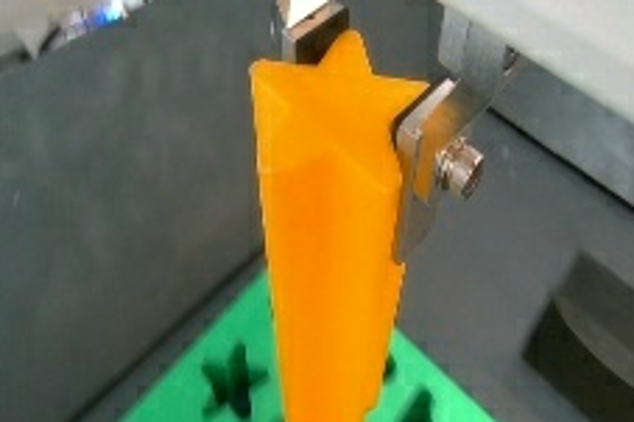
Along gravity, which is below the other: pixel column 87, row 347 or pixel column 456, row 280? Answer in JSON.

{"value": "pixel column 456, row 280"}

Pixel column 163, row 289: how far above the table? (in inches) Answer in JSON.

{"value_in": 1.3}

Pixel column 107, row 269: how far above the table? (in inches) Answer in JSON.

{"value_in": 2.6}

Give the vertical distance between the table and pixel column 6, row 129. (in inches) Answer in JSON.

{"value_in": 6.2}

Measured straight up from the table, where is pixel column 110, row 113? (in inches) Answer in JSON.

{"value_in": 5.4}

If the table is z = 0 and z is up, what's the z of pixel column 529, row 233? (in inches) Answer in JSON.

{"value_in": 0.0}

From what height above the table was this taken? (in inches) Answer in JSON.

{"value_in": 14.7}

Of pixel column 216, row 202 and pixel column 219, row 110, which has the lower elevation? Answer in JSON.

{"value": "pixel column 216, row 202"}

